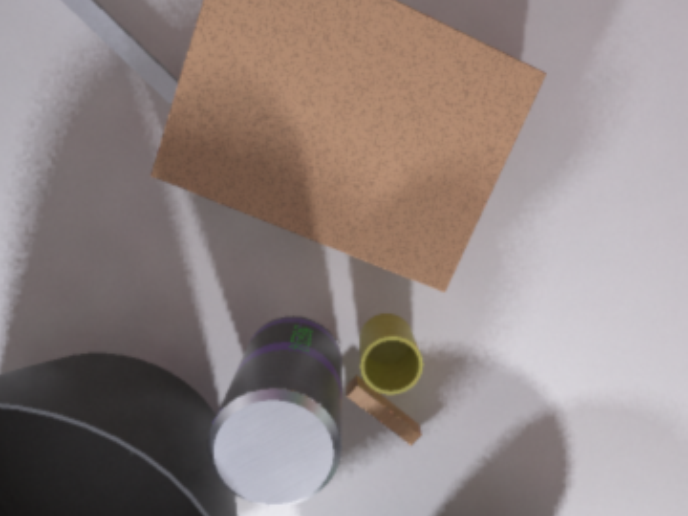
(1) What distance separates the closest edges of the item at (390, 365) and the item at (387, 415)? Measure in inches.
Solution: 0.6
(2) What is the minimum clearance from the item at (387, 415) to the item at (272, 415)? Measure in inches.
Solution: 0.3
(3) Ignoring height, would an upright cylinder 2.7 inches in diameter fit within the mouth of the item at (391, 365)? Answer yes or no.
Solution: No
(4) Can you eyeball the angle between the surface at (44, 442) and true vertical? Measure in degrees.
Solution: 90
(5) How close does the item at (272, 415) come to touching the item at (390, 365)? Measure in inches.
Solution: 0.5
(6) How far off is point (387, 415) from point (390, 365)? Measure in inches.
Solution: 1.4
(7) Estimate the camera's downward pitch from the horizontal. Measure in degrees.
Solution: 78
